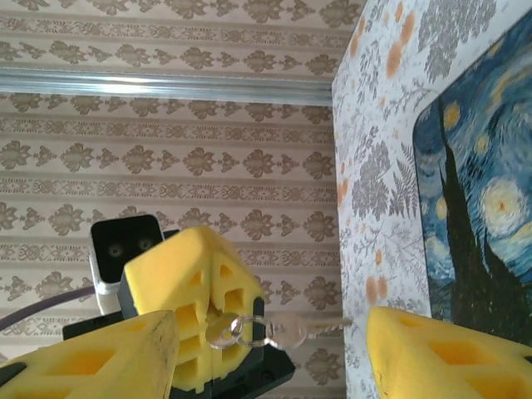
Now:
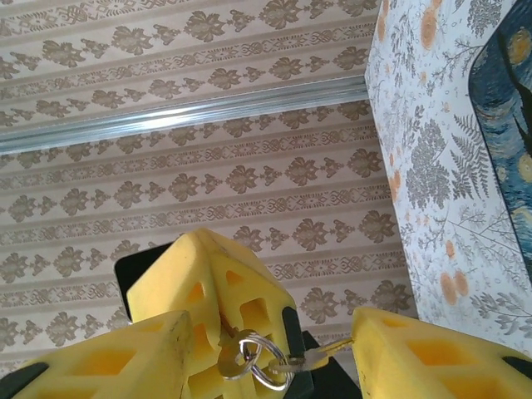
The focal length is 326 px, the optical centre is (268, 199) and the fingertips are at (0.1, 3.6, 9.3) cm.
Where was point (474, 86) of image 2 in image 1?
[417, 133]
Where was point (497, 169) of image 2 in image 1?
[421, 204]
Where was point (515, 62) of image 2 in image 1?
[447, 127]
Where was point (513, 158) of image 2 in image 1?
[433, 198]
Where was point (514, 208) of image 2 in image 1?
[427, 236]
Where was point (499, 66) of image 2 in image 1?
[436, 124]
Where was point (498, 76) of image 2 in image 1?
[434, 132]
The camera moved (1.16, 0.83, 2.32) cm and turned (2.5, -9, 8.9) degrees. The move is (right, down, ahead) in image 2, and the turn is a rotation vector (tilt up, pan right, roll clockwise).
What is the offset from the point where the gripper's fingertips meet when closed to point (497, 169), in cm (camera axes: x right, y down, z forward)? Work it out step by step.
In image 1: (421, 204)
Lens distortion: small
With the camera's turn undone = (421, 204) rotated by (-2.5, 9, -8.9) degrees = (489, 189)
Disparity in y = 189 - 169 = 20 px
Pixels from centre = 189 - 199 = -10 px
Depth = (focal length * move down - pixels from centre * move ahead) / disparity = (326 * 0.83 - (-10) * 2.32) / 20 = (270.58 - (-23.2)) / 20 = 293.78 / 20 = 14.7 cm
Right of the camera ~ 10.5 cm
Down from the camera ~ -1.3 cm
From the fingertips = (right, down, depth) - fingertips = (10.5, -1.3, 14.7) - (0.1, 3.6, 9.3) = (10.4, -4.9, 5.4) cm
Between the fingers? no
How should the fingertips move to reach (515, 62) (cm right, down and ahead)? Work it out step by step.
In image 1: (447, 127)
Lens distortion: small
With the camera's turn undone = (447, 127) rotated by (-2.5, 9, -8.9) degrees = (504, 102)
Disparity in y = 102 - 62 = 40 px
Pixels from centre = 102 - 199 = -97 px
Depth = (focal length * move down - pixels from centre * move ahead) / disparity = (326 * 0.83 - (-97) * 2.32) / 40 = (270.58 - (-225.04)) / 40 = 495.62 / 40 = 12.4 cm
Right of the camera ~ 9.6 cm
Down from the camera ~ -5.3 cm
From the fingertips = (right, down, depth) - fingertips = (9.6, -5.3, 12.4) - (0.1, 3.6, 9.3) = (9.5, -8.9, 3.1) cm
Between the fingers? no
